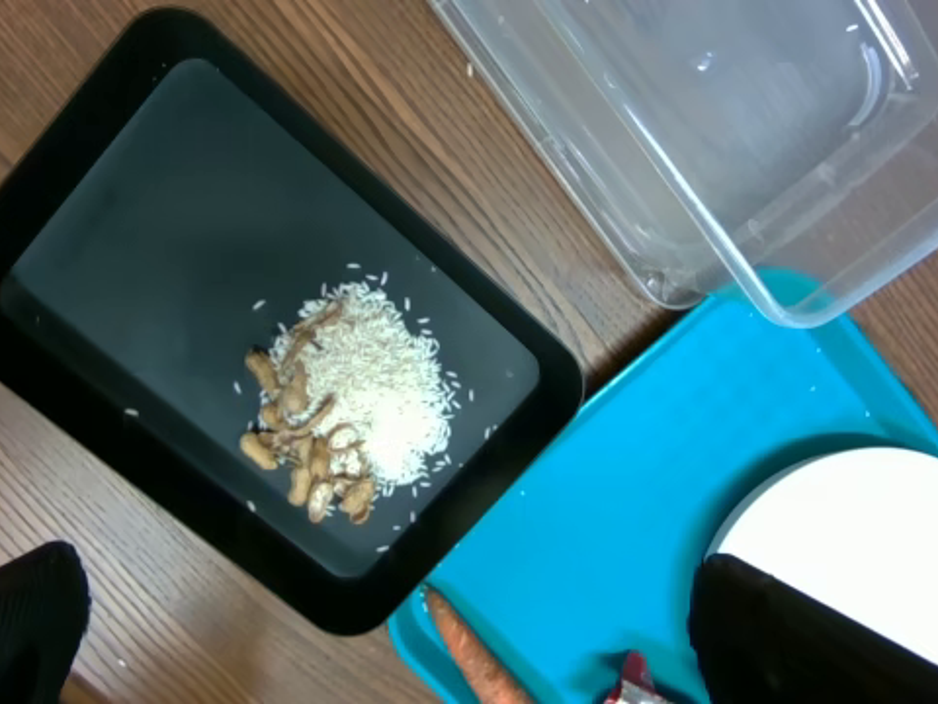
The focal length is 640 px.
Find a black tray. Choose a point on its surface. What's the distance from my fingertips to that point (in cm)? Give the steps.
Where the fingertips would meet: pixel (385, 578), depth ≈ 9.5 cm
Black tray: pixel (186, 206), depth ≈ 32.1 cm
Ahead = object depth - fingertip depth = 32.1 - 9.5 = 22.6 cm
Right of the fingertips ≈ -10.3 cm
Down from the fingertips ≈ -10.8 cm
Total distance = √(ahead² + right² + down²) = √(22.6² + (-10.3)² + (-10.8)²) = 27.1 cm
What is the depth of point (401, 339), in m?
0.333
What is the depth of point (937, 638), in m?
0.375
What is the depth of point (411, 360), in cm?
33.4
